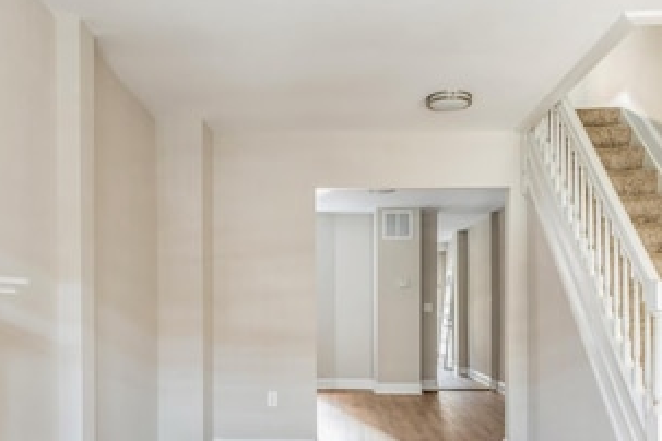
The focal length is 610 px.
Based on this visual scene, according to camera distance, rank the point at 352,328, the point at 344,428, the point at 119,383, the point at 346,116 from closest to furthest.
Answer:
the point at 119,383, the point at 346,116, the point at 344,428, the point at 352,328

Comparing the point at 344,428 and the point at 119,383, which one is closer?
the point at 119,383

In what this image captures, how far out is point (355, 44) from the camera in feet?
10.4

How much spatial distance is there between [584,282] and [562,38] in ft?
4.33

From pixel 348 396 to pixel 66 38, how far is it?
5.58 metres

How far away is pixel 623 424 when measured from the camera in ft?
9.56

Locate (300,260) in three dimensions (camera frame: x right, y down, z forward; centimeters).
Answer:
(-24, 33, 455)

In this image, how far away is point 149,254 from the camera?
13.1 feet

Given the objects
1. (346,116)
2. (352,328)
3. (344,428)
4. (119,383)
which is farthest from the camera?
(352,328)

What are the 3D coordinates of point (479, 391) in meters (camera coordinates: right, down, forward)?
(1.93, 2.28, 7.80)

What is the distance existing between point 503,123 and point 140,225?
2607 mm

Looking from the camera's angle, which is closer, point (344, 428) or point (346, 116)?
point (346, 116)

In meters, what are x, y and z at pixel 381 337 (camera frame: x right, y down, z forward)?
(0.64, 1.56, 7.81)

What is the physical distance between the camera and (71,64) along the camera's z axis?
9.16 feet

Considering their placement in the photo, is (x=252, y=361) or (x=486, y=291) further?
(x=486, y=291)

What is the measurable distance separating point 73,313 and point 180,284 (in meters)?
1.55

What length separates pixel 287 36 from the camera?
3043 mm

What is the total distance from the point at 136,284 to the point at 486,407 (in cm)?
446

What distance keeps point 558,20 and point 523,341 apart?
232 cm

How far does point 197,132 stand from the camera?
4267 millimetres

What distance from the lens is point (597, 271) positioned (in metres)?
3.40

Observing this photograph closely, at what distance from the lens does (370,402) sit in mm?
6843

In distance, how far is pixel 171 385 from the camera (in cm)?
404
